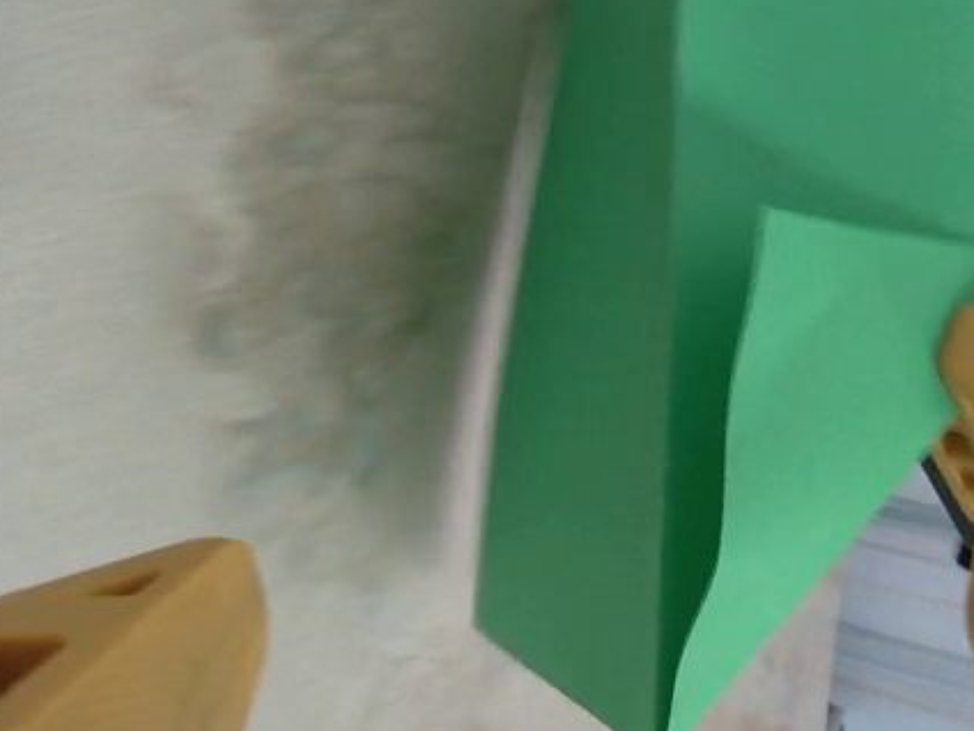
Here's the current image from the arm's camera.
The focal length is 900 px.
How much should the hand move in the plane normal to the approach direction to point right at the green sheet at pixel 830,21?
right by 47 mm, up by 31 mm

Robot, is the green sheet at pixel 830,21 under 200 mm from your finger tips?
yes

